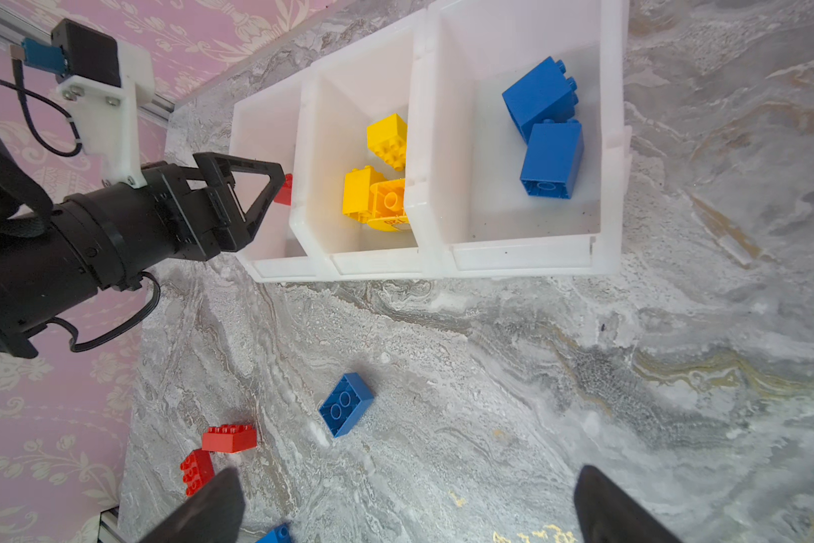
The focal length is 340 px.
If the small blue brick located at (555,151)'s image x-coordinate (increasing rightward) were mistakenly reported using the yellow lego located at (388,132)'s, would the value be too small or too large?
Too small

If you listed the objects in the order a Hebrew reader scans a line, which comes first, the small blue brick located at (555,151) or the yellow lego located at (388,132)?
The small blue brick

